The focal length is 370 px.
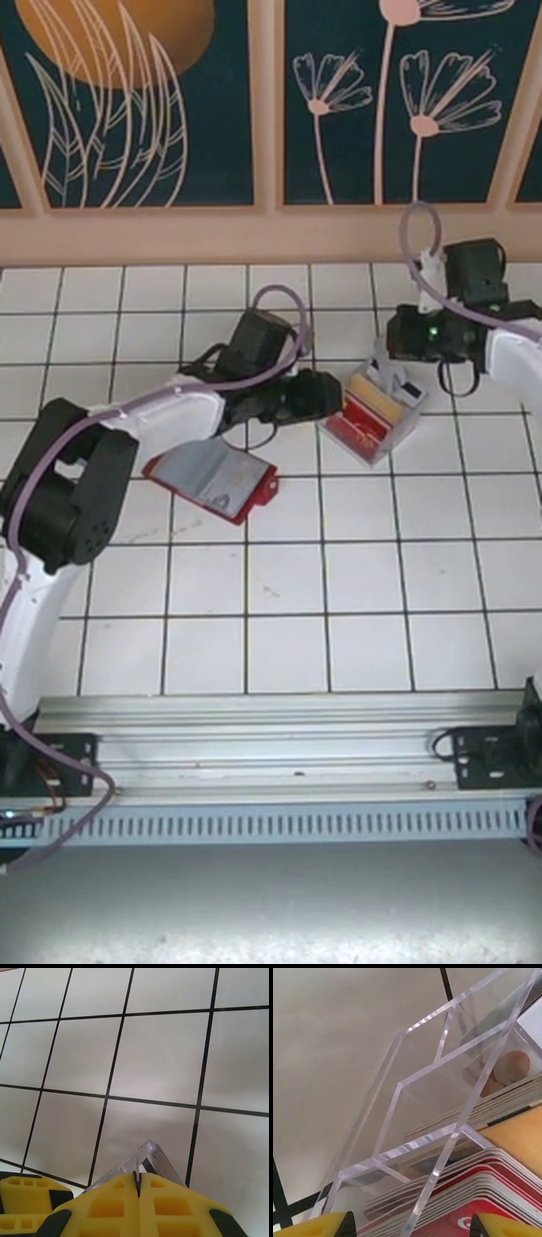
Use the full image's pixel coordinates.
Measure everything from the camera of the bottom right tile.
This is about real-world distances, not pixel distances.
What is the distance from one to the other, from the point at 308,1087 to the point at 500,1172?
0.068m

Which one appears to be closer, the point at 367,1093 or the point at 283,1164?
the point at 283,1164

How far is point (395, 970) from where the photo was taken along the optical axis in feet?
0.497

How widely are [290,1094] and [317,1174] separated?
28 mm

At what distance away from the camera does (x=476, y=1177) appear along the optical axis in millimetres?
94

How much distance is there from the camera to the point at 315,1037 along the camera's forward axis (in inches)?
4.97

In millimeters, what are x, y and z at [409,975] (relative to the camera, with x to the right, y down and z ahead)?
(1, -55, 155)

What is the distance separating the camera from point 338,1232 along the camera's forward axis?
0.079 m

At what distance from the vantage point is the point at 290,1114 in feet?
0.387

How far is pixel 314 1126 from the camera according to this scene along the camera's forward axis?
123 mm

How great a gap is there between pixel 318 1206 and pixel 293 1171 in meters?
0.015

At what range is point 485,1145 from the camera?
9.8 cm

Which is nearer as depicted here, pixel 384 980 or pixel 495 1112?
pixel 495 1112

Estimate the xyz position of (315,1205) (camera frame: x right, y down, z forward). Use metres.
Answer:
(-0.031, 0.034, 0.120)

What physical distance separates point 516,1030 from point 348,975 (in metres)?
0.069

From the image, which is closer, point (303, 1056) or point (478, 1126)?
point (478, 1126)

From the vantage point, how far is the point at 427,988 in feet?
0.529

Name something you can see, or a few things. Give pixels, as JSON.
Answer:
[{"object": "clear box", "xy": [436, 1095]}]
